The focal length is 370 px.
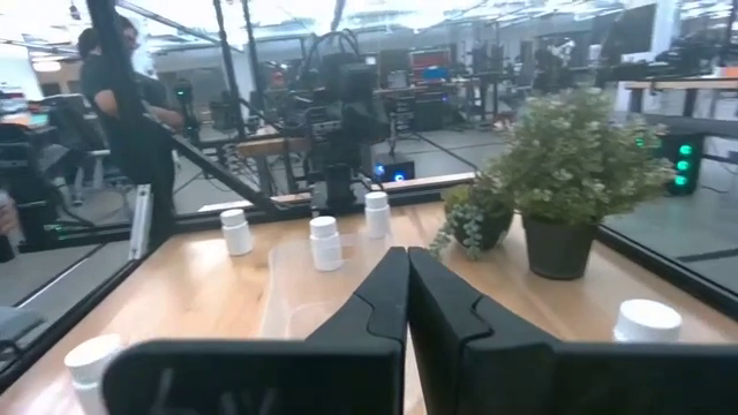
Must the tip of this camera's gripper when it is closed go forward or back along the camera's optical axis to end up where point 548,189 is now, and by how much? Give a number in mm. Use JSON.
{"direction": "forward", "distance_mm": 267}

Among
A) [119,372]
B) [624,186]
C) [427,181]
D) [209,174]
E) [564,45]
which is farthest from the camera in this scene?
[564,45]

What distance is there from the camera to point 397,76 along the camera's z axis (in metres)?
4.146

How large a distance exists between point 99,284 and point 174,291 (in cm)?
15.7

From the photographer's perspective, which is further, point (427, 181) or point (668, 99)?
point (668, 99)

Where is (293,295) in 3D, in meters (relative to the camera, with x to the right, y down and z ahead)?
(-0.089, 0.105, 0.440)

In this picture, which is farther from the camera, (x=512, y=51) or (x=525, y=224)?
(x=512, y=51)

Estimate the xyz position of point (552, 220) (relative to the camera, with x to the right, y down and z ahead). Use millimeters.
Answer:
(206, 15, 409)

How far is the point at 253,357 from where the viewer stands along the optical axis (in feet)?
0.110

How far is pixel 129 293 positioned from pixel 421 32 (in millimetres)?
4212

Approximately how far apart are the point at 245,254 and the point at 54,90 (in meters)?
4.095

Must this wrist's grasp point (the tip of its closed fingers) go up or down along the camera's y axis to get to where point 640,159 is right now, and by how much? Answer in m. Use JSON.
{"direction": "up", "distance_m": 0.066}

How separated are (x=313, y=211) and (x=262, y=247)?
0.148 m

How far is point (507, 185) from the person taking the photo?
40.2 cm

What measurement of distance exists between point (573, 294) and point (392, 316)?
42.5 cm

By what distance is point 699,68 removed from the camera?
2838mm

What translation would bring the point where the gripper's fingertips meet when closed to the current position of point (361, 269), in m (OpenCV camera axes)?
(-0.018, 0.056, 0.340)

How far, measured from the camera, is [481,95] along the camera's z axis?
434.9cm

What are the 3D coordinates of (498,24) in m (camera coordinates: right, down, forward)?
(1.489, -2.078, 4.162)

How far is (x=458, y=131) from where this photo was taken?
4.444 metres

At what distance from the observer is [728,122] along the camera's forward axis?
2.672 metres

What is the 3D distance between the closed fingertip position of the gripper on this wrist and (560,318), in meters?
0.339

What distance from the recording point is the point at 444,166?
3414 mm

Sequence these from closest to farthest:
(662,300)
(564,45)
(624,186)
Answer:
(624,186), (662,300), (564,45)

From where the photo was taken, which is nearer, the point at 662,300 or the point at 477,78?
the point at 662,300

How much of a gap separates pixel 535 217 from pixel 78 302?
61.2 cm

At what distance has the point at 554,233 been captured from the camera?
0.420 metres
